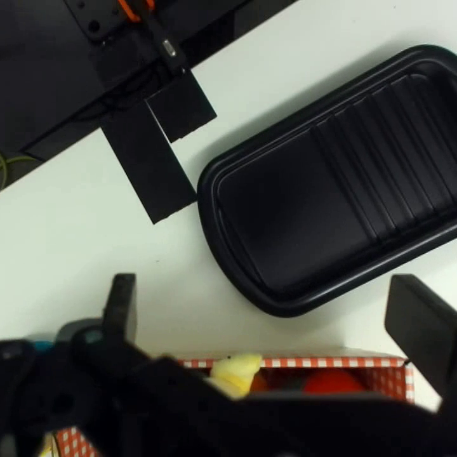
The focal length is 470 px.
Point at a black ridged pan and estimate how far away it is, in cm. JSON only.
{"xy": [383, 170], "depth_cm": 40.7}
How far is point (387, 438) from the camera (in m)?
0.085
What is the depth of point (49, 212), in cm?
46.2
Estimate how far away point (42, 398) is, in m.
0.111
